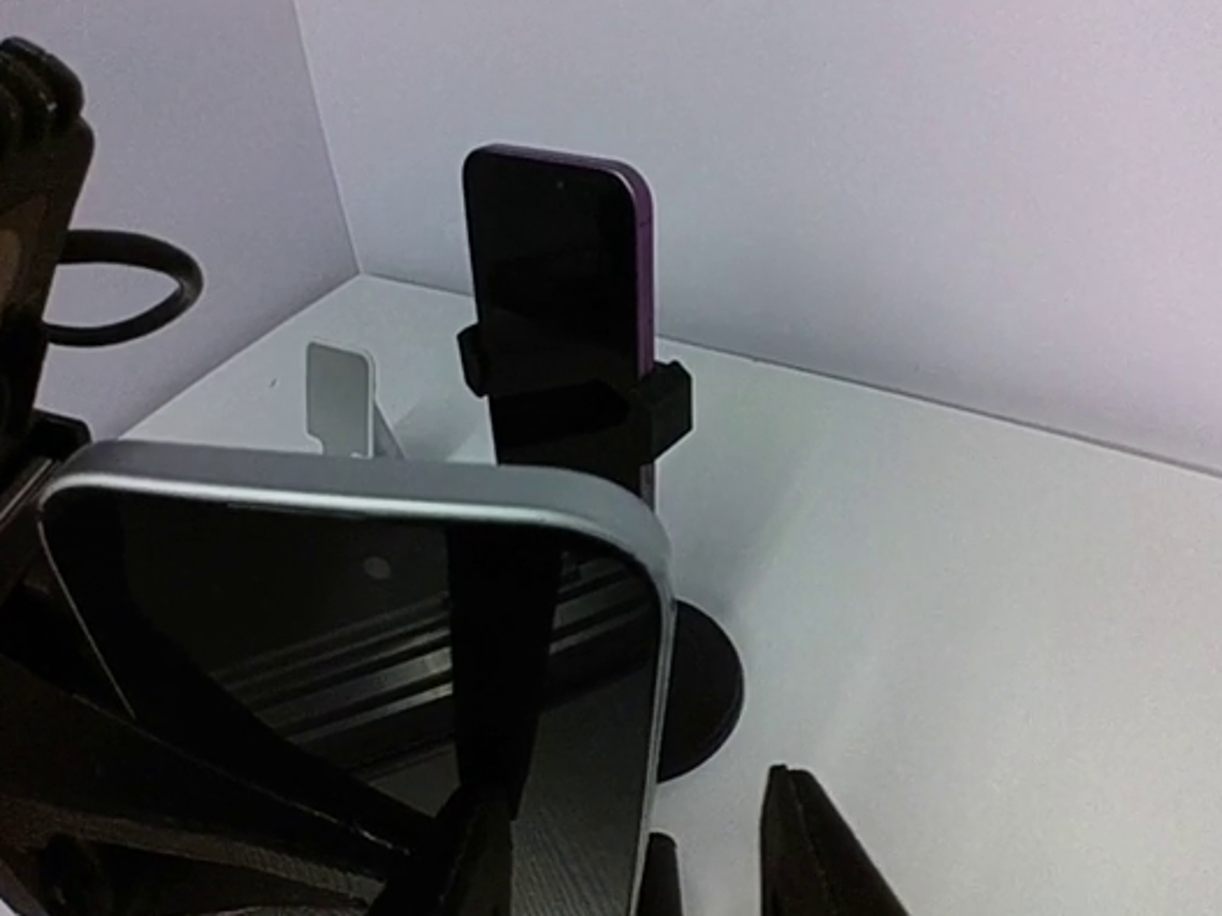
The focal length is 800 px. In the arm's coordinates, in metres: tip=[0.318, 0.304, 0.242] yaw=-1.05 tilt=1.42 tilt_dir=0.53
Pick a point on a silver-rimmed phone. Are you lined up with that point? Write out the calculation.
Silver-rimmed phone: at (372, 648)
Spot straight below the gripper: (626, 821)
Error right in the picture ≈ -0.025 m
Error up in the picture ≈ 0.006 m
Picture right, in the arm's axes = (cos(yaw), sin(yaw)) = (cos(-1.05), sin(-1.05)) = (0.498, -0.867)
Picture up, in the arm's axes = (-sin(yaw), cos(yaw)) = (0.867, 0.498)
Move = error right × picture right + error up × picture up = -0.025 × (0.498, -0.867) + 0.006 × (0.867, 0.498) = (-0.007, 0.025) m
Goal = tip + move = (0.318, 0.304) + (-0.007, 0.025) = (0.311, 0.329) m
Length of the move = √((-0.007)² + 0.025²) = 0.026 m
Lined up (within 0.02 m)? 0.026 ≥ 0.02, so no
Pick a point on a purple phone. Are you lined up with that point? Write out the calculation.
Purple phone: at (559, 274)
Spot straight below the gripper: (626, 821)
Error right in the picture ≈ -0.018 m
Error up in the picture ≈ 0.174 m
Picture right, in the arm's axes = (cos(yaw), sin(yaw)) = (cos(-1.05), sin(-1.05)) = (0.498, -0.867)
Picture up, in the arm's axes = (-sin(yaw), cos(yaw)) = (0.867, 0.498)
Move = error right × picture right + error up × picture up = -0.018 × (0.498, -0.867) + 0.174 × (0.867, 0.498) = (0.142, 0.102) m
Goal = tip + move = (0.318, 0.304) + (0.142, 0.102) = (0.460, 0.406) m
Length of the move = √(0.142² + 0.102²) = 0.175 m
Lined up (within 0.02 m)? 0.175 ≥ 0.02, so no
